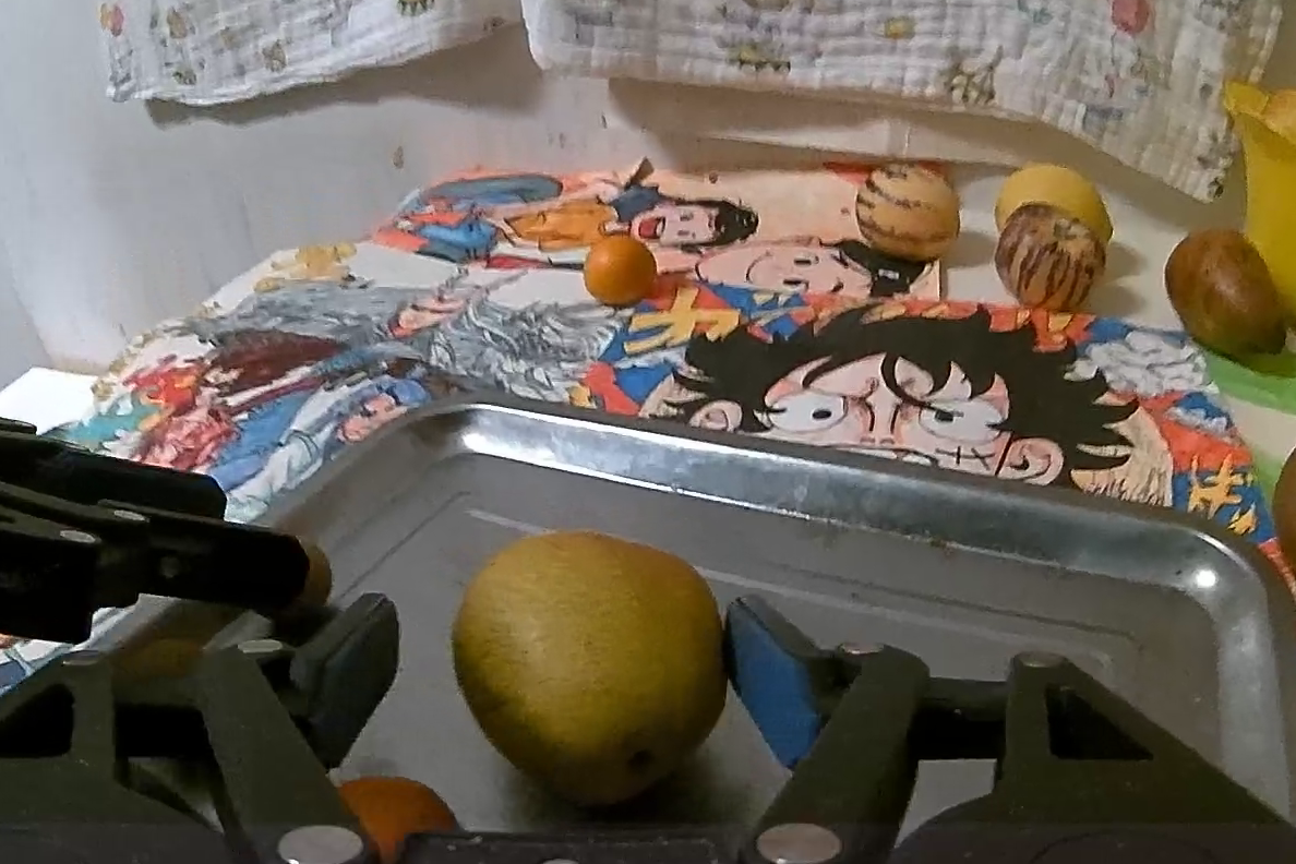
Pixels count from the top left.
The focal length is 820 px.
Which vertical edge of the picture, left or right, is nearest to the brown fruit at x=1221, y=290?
right
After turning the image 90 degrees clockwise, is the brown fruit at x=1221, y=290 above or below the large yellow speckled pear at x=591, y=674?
below
